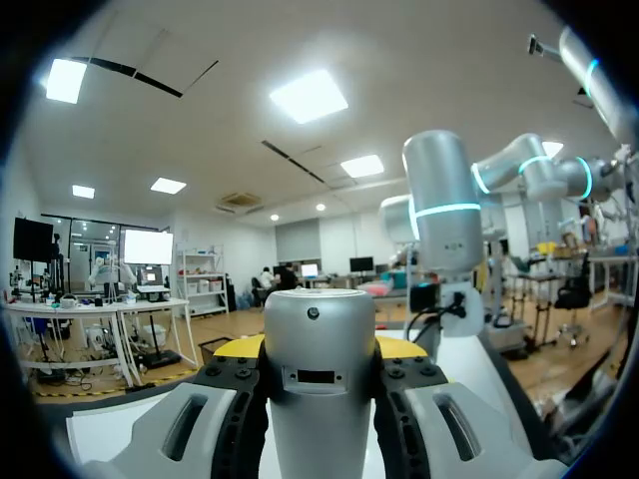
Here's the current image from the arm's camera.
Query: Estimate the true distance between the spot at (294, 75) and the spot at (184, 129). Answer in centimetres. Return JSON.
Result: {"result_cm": 143.1}
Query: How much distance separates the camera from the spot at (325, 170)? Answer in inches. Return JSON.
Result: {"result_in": 134.7}
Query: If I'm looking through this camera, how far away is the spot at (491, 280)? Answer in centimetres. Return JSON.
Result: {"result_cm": 168.0}
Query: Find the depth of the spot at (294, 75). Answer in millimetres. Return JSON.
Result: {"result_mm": 1424}
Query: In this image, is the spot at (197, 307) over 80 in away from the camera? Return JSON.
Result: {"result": true}
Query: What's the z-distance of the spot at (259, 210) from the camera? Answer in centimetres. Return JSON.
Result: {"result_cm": 502.9}
